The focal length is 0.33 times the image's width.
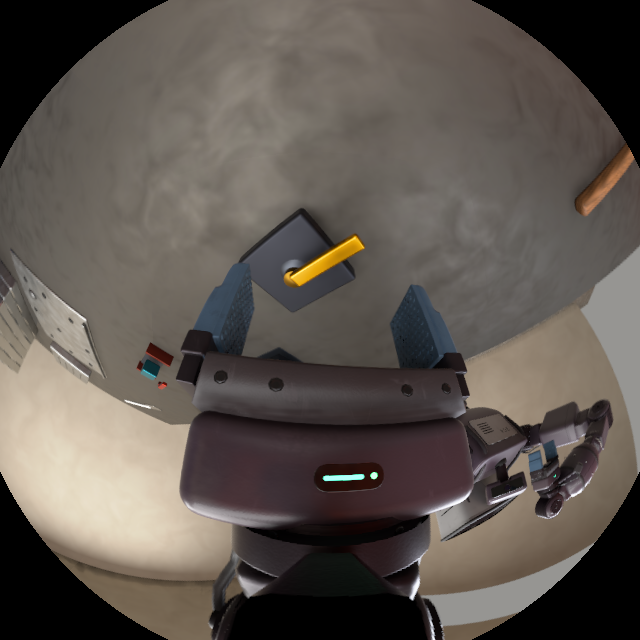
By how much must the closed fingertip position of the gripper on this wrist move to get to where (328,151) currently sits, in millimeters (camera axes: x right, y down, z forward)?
(2, -135, 18)

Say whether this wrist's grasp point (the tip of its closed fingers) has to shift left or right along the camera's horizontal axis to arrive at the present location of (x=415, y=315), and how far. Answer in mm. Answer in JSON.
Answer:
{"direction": "right", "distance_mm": 48}

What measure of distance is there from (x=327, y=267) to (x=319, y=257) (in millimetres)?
13

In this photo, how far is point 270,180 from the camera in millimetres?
169

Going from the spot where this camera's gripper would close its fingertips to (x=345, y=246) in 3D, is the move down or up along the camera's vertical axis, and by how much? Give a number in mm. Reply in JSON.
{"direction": "up", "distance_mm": 52}

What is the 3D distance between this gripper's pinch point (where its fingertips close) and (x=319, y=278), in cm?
11.2

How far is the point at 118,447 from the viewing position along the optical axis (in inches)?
47.44

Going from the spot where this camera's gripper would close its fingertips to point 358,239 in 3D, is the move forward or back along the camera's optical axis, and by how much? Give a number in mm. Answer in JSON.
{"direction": "forward", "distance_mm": 49}

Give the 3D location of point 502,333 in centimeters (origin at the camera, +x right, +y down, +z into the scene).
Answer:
(39.9, 3.0, 34.7)

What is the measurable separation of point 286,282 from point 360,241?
0.292 ft

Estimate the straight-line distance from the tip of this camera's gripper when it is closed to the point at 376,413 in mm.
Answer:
84

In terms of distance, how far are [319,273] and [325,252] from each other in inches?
0.94

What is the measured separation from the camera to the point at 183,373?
0.212ft

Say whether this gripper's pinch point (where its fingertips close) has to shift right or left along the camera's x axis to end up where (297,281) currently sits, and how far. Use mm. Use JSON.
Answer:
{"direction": "left", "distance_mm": 29}

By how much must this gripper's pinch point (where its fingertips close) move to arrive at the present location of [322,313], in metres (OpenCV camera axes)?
(-0.002, 0.005, 0.177)

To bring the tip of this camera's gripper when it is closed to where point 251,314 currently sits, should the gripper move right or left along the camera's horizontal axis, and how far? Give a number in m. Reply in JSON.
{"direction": "left", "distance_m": 0.049}

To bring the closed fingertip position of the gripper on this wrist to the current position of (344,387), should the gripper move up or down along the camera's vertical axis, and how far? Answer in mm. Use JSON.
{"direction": "down", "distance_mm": 36}

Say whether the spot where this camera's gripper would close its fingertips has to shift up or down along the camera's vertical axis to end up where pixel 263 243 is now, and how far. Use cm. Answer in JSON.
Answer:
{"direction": "up", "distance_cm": 6.4}

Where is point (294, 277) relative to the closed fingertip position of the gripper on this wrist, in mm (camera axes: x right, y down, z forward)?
(-31, -28, 82)

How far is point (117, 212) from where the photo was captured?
16.2cm
